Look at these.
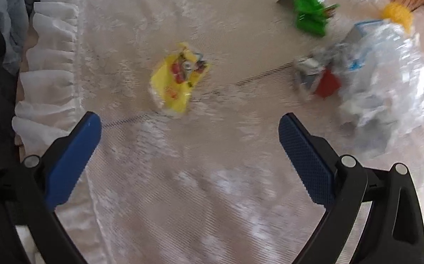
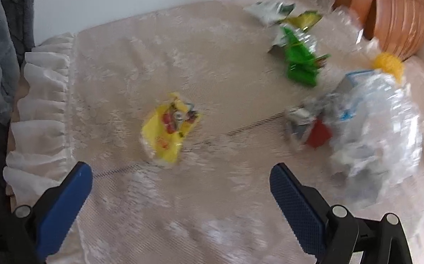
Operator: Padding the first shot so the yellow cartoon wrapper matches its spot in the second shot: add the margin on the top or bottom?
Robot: Top.
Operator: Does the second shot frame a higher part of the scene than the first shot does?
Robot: Yes.
